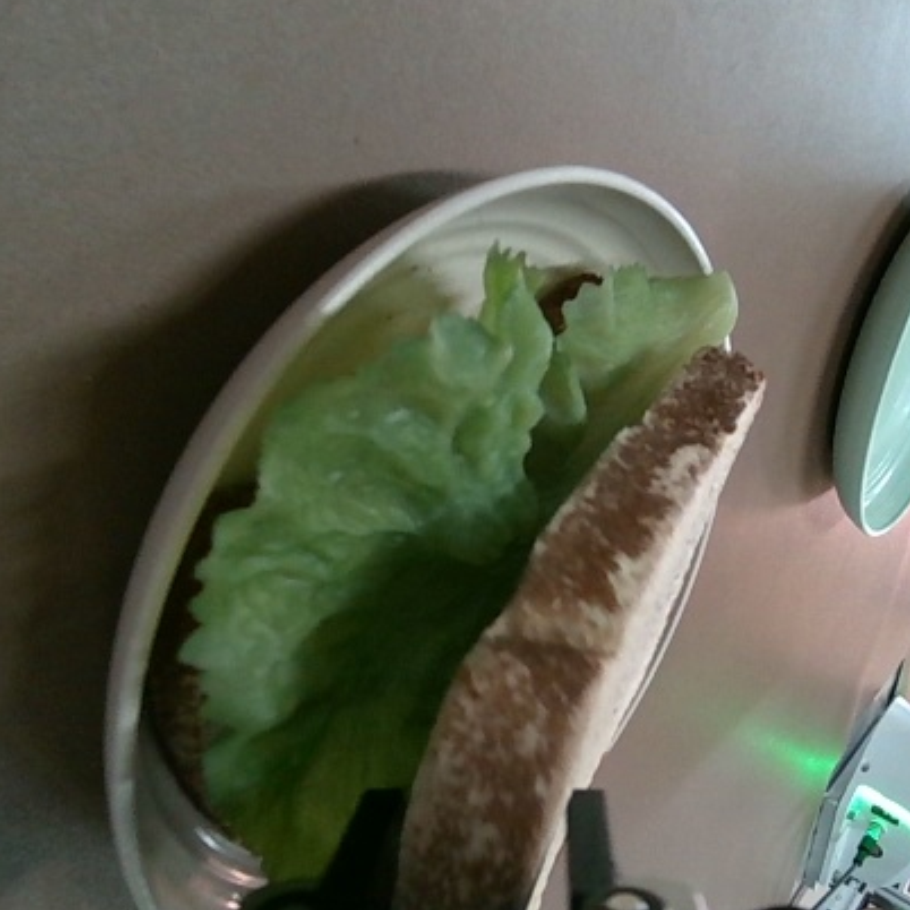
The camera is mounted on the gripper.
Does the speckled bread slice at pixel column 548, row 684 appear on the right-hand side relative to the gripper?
Yes.
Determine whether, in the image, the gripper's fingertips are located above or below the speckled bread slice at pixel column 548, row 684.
Below.
